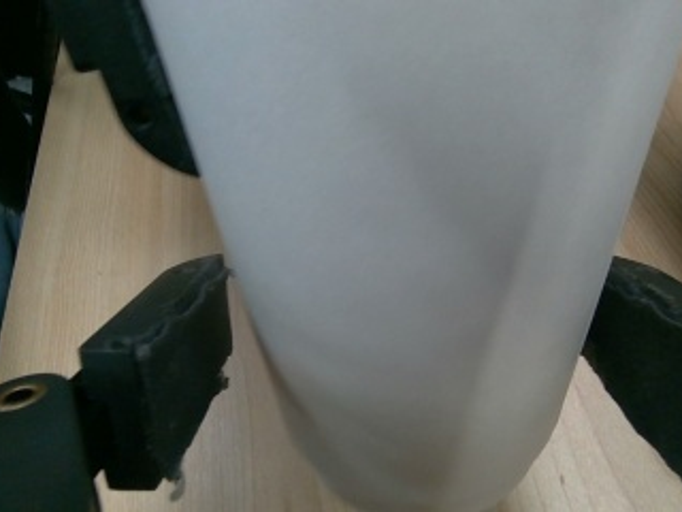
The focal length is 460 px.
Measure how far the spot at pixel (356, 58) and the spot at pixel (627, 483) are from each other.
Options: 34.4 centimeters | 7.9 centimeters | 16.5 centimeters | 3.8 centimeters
16.5 centimeters

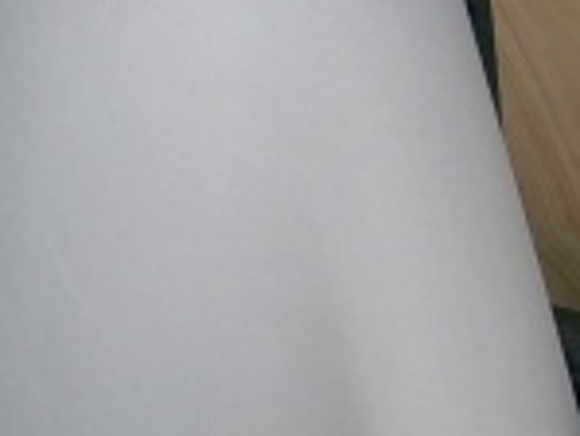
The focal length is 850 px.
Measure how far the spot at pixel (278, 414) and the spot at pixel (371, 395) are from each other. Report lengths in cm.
0.7 centimeters

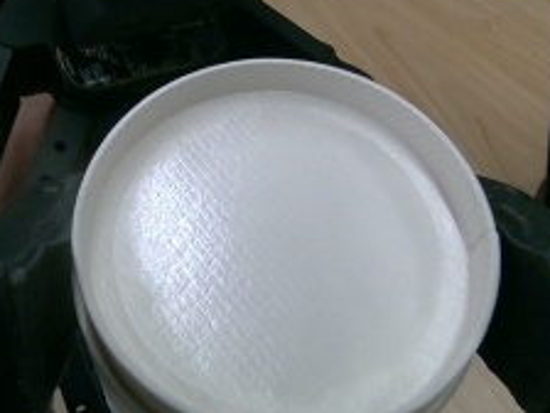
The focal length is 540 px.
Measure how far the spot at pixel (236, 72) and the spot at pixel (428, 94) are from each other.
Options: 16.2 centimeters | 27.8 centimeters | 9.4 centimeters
27.8 centimeters

